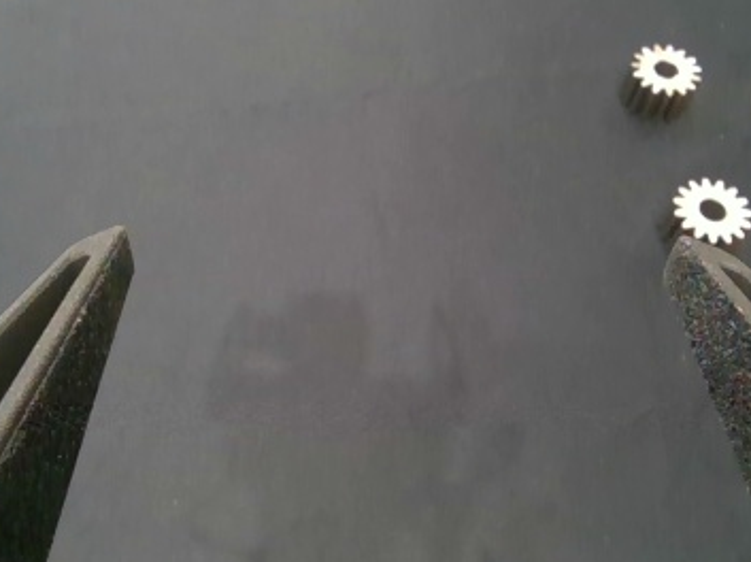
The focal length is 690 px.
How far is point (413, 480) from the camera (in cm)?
34.1
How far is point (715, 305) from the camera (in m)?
0.11
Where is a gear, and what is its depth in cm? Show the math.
Position in the image: (666, 71)
Endpoints: (651, 115), (674, 47)
Apparent span = √((674 − 651)² + (115 − 47)²) = 72 px
Actual span ≈ 4.5 cm
Depth = focal length × actual span / apparent span = 690 × 4.5 / 72 = 43.1 cm
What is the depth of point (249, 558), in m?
0.33
